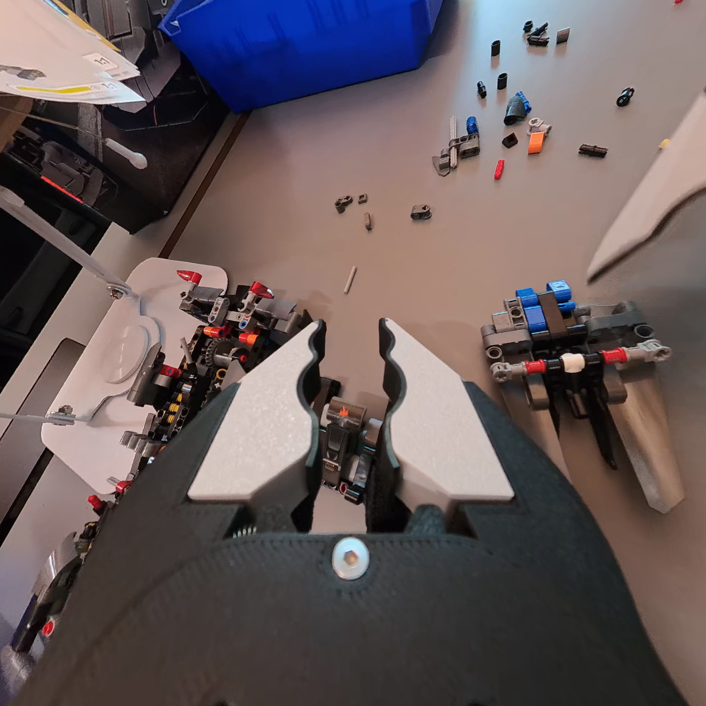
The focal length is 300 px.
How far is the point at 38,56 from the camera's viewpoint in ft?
0.63

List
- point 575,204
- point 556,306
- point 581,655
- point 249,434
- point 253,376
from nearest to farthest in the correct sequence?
1. point 581,655
2. point 249,434
3. point 253,376
4. point 556,306
5. point 575,204

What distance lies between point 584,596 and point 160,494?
0.263 feet

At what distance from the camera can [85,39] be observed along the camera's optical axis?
0.22m

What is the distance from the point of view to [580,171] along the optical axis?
0.20m

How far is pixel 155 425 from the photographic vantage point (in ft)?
0.71

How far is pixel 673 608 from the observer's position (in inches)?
4.72

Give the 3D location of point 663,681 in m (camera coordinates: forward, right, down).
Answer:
(0.041, 0.043, 0.045)

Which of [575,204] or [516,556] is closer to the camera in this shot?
[516,556]

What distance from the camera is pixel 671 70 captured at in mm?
201

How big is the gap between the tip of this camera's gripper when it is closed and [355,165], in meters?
0.21

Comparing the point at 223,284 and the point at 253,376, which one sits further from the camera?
the point at 223,284

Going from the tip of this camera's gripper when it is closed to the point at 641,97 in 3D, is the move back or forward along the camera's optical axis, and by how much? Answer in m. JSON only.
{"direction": "forward", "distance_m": 0.051}

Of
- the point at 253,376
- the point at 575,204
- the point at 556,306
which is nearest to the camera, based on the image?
the point at 253,376

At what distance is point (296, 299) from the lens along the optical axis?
0.832 feet

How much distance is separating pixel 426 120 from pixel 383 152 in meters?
0.05

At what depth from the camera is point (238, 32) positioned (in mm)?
310

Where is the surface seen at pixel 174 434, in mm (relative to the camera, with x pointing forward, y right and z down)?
(205, -124, 57)

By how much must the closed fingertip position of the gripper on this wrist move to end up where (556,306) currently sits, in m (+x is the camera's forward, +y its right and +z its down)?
(0.008, 0.110, -0.010)

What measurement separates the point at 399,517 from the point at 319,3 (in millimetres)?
426

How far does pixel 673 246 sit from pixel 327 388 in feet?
0.70

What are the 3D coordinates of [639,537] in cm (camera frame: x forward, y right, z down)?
(13.1, 12.6, 8.1)

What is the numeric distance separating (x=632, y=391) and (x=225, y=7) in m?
0.47

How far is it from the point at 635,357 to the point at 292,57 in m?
0.42

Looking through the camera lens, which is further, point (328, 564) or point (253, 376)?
point (253, 376)

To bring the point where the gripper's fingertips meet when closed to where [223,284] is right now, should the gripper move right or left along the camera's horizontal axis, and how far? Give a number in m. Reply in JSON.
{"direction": "left", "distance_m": 0.127}

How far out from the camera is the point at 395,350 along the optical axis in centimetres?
10.9
